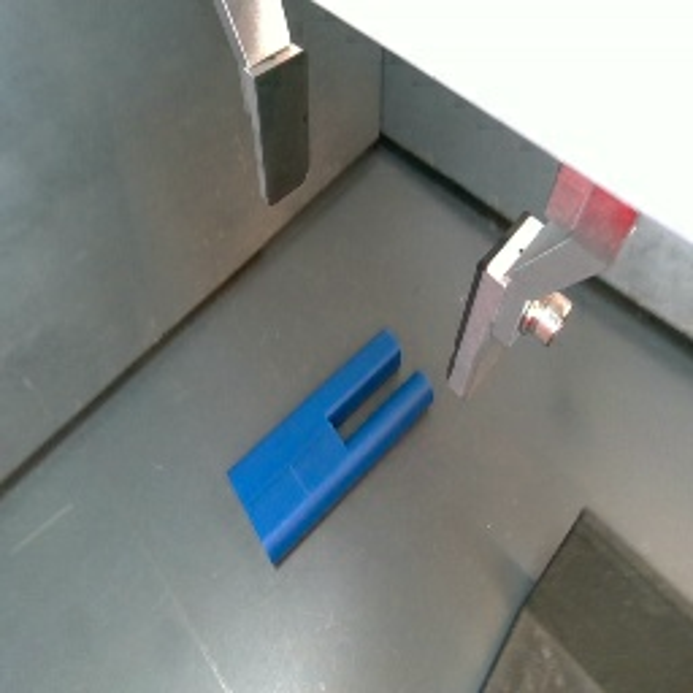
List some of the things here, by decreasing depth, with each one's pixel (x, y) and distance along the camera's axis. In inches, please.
- blue plastic fork-shaped block: [301, 469], 7.8 in
- dark gray block: [599, 618], 6.3 in

